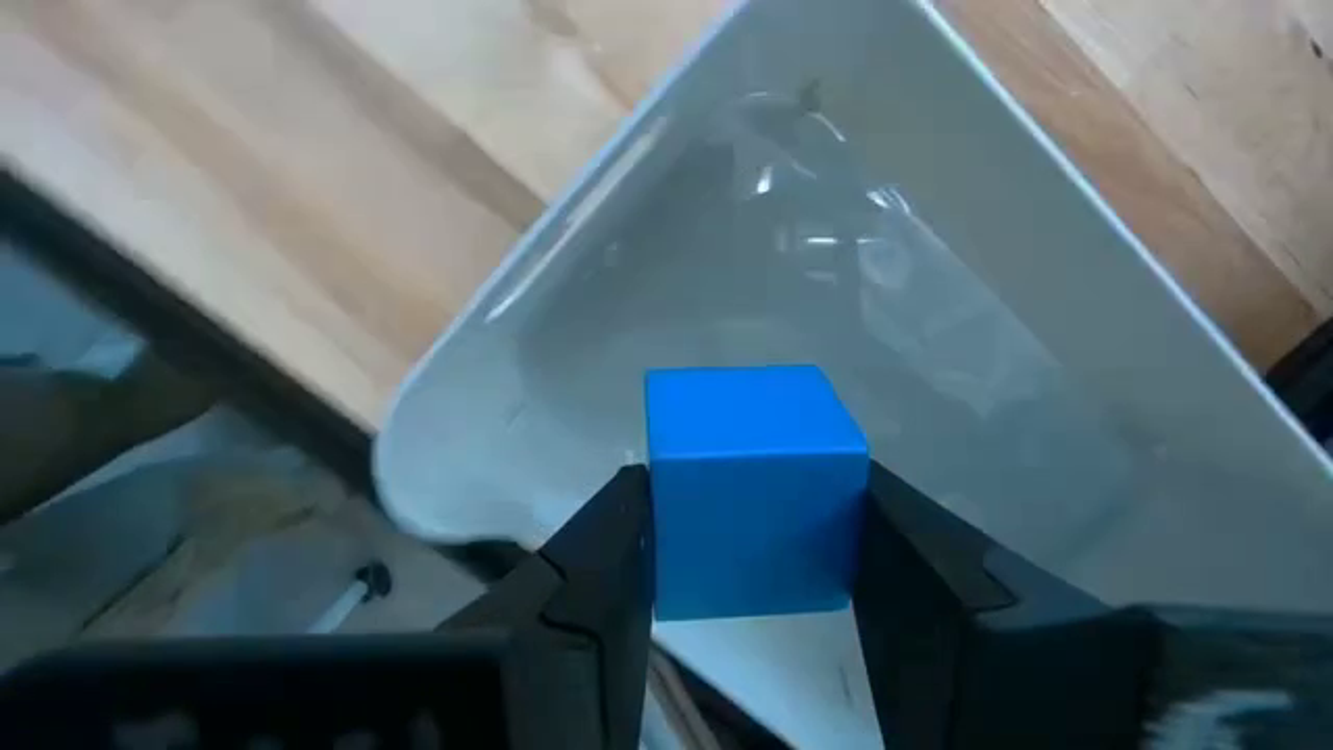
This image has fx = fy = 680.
Q1. Verify: width of the small blue cube at (x=757, y=440) > 1.9 centimetres? Answer yes or no.
A1. Yes.

